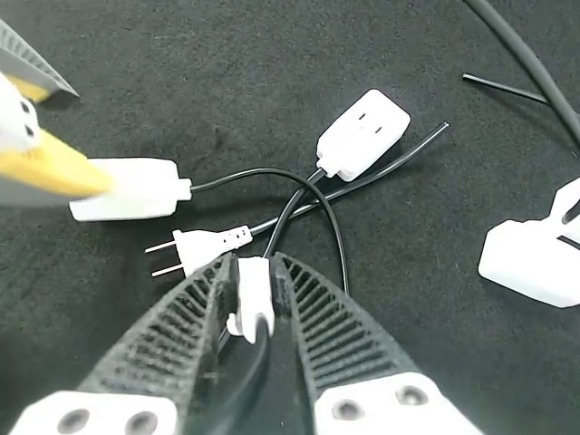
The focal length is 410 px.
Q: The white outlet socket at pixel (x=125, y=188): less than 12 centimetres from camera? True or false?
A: false
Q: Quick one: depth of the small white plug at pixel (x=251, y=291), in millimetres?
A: 129 millimetres
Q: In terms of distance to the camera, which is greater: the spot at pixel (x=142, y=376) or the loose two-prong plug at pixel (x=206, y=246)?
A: the loose two-prong plug at pixel (x=206, y=246)
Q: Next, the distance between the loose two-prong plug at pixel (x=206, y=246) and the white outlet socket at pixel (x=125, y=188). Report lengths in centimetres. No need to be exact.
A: 5 centimetres
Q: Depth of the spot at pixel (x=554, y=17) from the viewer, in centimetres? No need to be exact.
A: 30 centimetres
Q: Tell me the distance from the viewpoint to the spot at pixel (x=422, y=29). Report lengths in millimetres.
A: 281 millimetres
